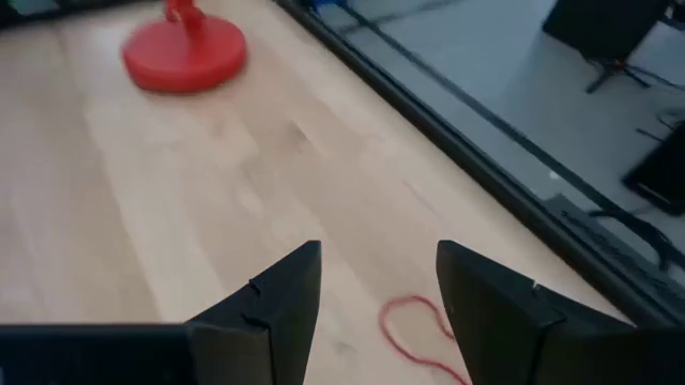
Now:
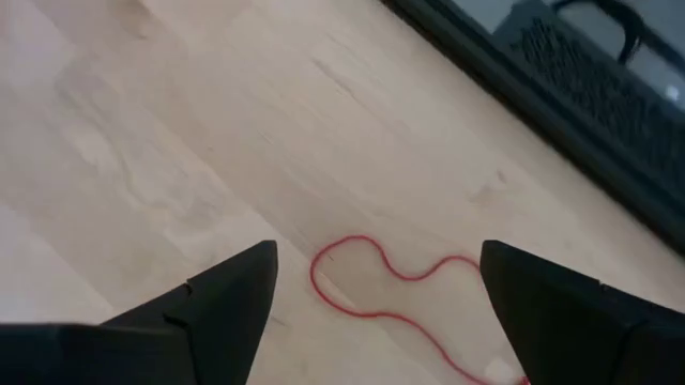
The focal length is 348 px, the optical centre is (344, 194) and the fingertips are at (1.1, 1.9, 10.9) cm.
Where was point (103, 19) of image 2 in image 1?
[279, 137]
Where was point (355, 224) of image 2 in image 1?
[418, 288]
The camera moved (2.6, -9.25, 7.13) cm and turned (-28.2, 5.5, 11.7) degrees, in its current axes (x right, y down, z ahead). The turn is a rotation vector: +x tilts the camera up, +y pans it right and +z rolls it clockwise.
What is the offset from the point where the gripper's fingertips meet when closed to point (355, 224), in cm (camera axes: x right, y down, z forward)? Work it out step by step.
In image 1: (418, 288)
Lens distortion: small
Corrected for the turn = (418, 288) rotated by (28.2, -5.5, -11.7) degrees = (383, 101)
Shift in y = 101 - 224 = -123 px
Pixels from centre = 101 - 194 = -93 px
Depth = (focal length * move down - pixels from centre * move ahead) / shift = (348 * (-9.25) - (-93) * 7.13) / (-123) = (-3219 - (-663.09)) / (-123) = -2555.91 / (-123) = 20.8 cm
Right of the camera = (x - centre x) * depth / focal length = (355 - 344) * 20.8 / 348 = 0.7 cm
Down from the camera = (y - centre y) * depth / focal length = (224 - 194) * 20.8 / 348 = 1.8 cm
From the fingertips = (right, down, depth) - fingertips = (0.7, 1.8, 20.8) - (1.1, 1.9, 10.9) = (-0.4, -0.1, 9.9) cm
If I closed now, would that point be between the fingertips? no
